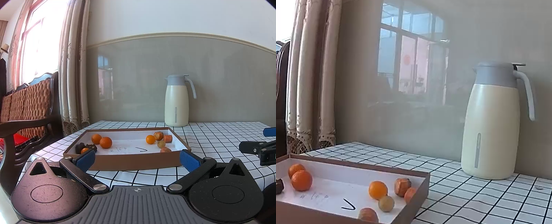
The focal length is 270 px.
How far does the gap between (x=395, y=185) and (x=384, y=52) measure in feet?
1.80

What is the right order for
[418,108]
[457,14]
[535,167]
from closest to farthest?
[535,167], [457,14], [418,108]

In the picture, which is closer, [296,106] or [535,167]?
[535,167]

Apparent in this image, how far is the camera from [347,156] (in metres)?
0.76

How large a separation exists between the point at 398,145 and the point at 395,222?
0.58 m

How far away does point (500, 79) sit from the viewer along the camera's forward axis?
0.60 meters

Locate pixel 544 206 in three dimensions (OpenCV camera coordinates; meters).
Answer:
(0.247, 0.172, 0.453)

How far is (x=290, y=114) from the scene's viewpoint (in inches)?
37.41

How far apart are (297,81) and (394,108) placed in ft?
1.26

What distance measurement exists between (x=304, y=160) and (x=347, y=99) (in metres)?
0.46

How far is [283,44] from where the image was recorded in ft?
3.70

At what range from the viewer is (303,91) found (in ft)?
3.03

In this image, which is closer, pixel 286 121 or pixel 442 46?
pixel 442 46

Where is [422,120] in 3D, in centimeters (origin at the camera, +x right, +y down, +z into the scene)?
(2.6, 2.6, 83.4)

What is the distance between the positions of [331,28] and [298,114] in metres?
0.33

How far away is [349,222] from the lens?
0.996 ft

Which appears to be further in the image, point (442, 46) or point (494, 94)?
point (442, 46)

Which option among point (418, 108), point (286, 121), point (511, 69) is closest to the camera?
point (511, 69)

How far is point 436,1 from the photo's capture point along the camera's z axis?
807 millimetres

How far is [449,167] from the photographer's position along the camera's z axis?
0.69m

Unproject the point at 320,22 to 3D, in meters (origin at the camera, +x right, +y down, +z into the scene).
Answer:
(-0.350, -0.345, 0.945)

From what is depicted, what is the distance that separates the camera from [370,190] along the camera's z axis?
0.46 m

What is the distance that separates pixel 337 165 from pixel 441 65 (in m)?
0.42
